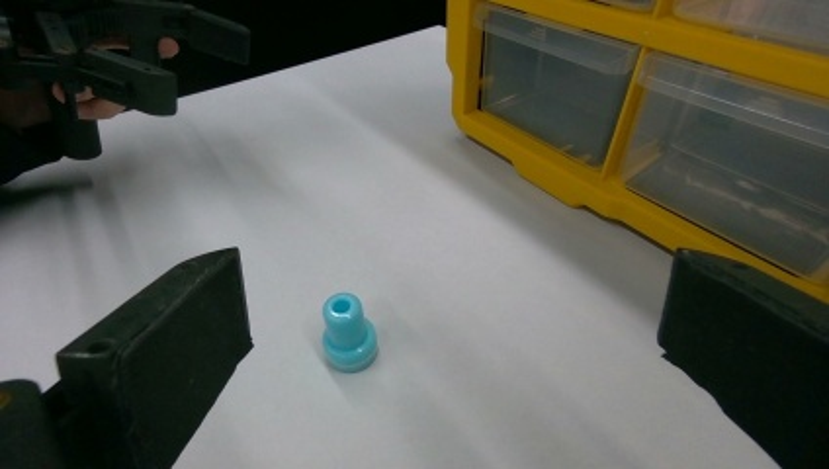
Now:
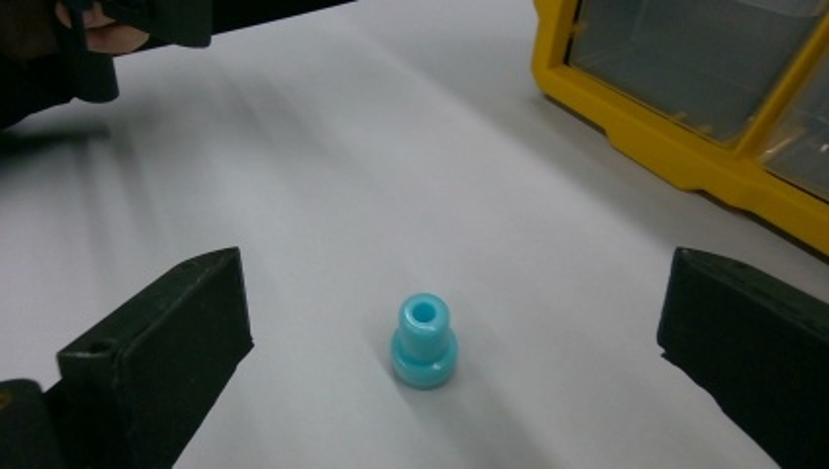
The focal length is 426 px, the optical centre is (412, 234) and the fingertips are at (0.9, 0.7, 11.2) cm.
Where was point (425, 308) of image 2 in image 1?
[342, 303]
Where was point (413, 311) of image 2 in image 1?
[333, 305]
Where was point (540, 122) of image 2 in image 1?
[462, 158]
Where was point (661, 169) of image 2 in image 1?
[555, 191]
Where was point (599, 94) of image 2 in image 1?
[504, 133]
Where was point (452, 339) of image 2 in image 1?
[370, 327]
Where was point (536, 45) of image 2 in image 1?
[453, 96]
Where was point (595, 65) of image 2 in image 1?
[502, 110]
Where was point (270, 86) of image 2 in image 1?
[234, 138]
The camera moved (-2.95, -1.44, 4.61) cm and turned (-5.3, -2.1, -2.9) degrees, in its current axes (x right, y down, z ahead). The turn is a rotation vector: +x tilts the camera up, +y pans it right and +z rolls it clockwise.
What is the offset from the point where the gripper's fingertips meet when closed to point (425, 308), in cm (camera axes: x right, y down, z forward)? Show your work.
Same point in image 1: (342, 303)
Lens distortion: small
Corrected for the turn = (342, 303) rotated by (5.3, 2.1, 2.9) degrees = (356, 260)
Parallax in x = 356 - 425 = -69 px
Pixels from centre = 356 - 412 = -56 px
Depth = (focal length * move right - pixels from centre * move ahead) / parallax = (426 * (-2.95) - (-56) * 4.61) / (-69) = (-1256.7 - (-258.16)) / (-69) = -998.54 / (-69) = 14.5 cm
Right of the camera = (x - centre x) * depth / focal length = (425 - 412) * 14.5 / 426 = 0.4 cm
Down from the camera = (y - centre y) * depth / focal length = (308 - 234) * 14.5 / 426 = 2.5 cm
From the fingertips = (right, down, depth) - fingertips = (0.4, 2.5, 14.5) - (0.9, 0.7, 11.2) = (-0.5, 1.8, 3.3) cm
Between the fingers? no
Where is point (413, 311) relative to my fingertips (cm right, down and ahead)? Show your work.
Same point in image 1: (333, 305)
Lens distortion: small
Corrected for the turn = (333, 305) rotated by (5.3, 2.1, 2.9) degrees = (347, 261)
Parallax in x = 347 - 413 = -66 px
Pixels from centre = 347 - 412 = -65 px
Depth = (focal length * move right - pixels from centre * move ahead) / parallax = (426 * (-2.95) - (-65) * 4.61) / (-66) = (-1256.7 - (-299.65)) / (-66) = -957.05 / (-66) = 14.5 cm
Right of the camera = (x - centre x) * depth / focal length = (413 - 412) * 14.5 / 426 = 0.0 cm
Down from the camera = (y - centre y) * depth / focal length = (311 - 234) * 14.5 / 426 = 2.6 cm
From the fingertips = (right, down, depth) - fingertips = (0.0, 2.6, 14.5) - (0.9, 0.7, 11.2) = (-0.9, 1.9, 3.3) cm
Between the fingers? no
